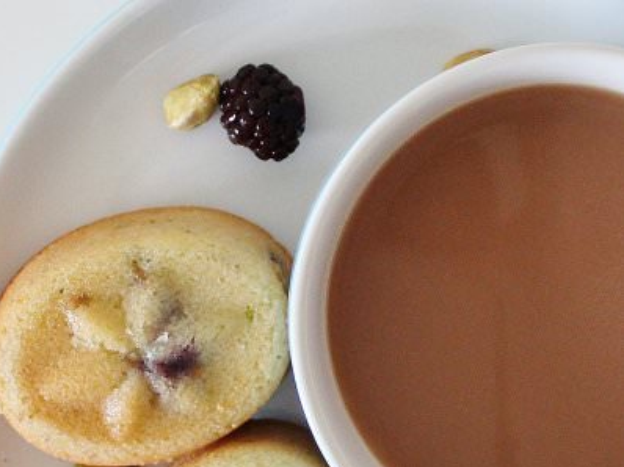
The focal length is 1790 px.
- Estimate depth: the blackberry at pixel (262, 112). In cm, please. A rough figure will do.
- 35 cm from the camera.
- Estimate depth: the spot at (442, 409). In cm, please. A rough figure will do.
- 35 cm from the camera.
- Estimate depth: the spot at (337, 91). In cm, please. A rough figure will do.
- 36 cm from the camera.
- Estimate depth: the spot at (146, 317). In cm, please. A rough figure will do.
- 36 cm from the camera.
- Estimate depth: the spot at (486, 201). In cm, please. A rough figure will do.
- 35 cm from the camera.
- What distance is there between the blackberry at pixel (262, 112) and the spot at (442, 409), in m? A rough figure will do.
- Close to 0.07 m.
